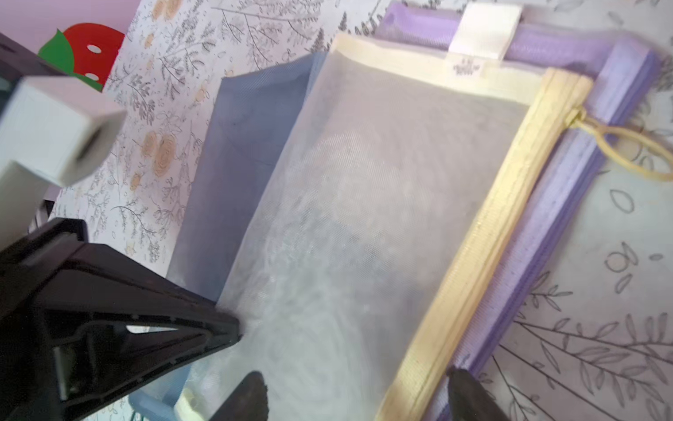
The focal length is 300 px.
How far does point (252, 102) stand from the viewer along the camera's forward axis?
0.744 feet

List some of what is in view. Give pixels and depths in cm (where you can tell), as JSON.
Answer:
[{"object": "zipper band", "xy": [487, 237]}, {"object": "purple pouch", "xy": [579, 144], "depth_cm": 9.6}]

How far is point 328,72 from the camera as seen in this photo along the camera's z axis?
0.17 meters

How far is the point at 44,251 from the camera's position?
0.15 metres

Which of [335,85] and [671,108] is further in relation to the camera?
[335,85]

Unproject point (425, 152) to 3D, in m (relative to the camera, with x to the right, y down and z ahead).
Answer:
(0.038, -0.023, 0.127)

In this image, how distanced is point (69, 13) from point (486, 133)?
577 mm

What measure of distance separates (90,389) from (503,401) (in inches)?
6.99

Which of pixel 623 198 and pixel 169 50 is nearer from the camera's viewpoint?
pixel 623 198

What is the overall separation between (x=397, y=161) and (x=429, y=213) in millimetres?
27

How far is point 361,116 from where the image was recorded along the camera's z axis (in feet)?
0.50

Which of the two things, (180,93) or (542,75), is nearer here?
(542,75)

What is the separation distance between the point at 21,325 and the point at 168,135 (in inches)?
8.56

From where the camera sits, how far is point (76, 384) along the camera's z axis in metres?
0.14

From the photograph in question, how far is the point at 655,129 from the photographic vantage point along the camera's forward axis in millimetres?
95

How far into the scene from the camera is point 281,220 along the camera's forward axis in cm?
16.7

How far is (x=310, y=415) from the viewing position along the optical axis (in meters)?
0.14

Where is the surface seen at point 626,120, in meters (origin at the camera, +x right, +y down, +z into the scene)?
(0.101, -0.029, 0.097)
